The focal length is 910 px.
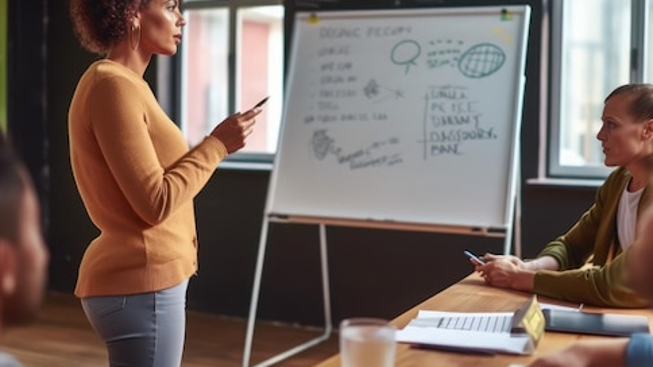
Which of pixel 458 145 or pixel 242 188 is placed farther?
pixel 242 188

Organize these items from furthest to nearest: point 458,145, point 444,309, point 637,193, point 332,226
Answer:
point 332,226 → point 458,145 → point 637,193 → point 444,309

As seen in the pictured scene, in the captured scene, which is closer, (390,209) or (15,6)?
(390,209)

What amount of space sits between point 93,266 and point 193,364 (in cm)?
220

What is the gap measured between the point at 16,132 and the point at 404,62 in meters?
2.47

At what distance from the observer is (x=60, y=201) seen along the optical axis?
523 centimetres

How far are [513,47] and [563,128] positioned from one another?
2.05ft

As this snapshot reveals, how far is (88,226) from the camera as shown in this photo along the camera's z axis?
16.8 feet

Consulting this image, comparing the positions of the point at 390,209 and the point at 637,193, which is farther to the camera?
the point at 390,209

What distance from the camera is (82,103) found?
68.8 inches

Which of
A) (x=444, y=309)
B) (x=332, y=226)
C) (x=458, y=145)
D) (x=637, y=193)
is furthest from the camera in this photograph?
(x=332, y=226)

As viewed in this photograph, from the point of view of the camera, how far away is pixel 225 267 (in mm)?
4685

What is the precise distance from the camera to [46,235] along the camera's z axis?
5309 millimetres

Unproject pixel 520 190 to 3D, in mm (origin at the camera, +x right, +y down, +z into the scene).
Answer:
(814, 31, 3793)

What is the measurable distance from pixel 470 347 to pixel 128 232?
72cm

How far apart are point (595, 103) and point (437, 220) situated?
38.9 inches

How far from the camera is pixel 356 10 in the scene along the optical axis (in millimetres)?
4189

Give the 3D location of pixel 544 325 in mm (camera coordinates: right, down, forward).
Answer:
(369, 241, 1528)

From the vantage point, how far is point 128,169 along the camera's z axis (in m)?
1.69

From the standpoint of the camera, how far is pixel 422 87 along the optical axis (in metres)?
3.67

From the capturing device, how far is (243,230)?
4618 millimetres

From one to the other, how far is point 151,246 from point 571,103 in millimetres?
2662

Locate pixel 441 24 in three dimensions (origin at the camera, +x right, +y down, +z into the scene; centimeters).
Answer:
(47, -65, 369)
